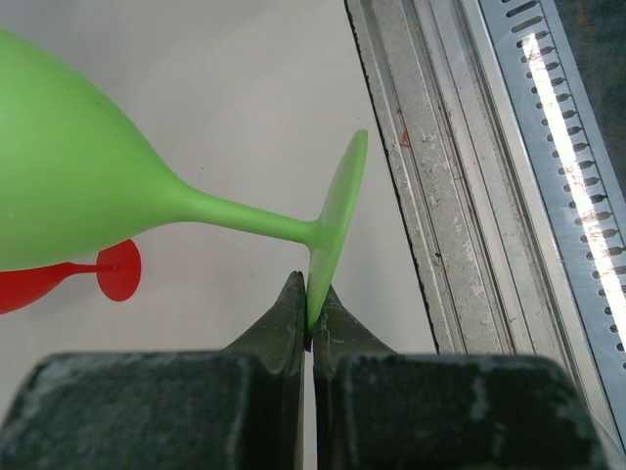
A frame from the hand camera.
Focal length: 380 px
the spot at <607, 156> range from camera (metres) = 0.227
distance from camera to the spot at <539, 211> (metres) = 0.243
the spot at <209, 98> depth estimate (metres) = 0.373
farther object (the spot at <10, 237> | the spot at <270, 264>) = spot at <270, 264>
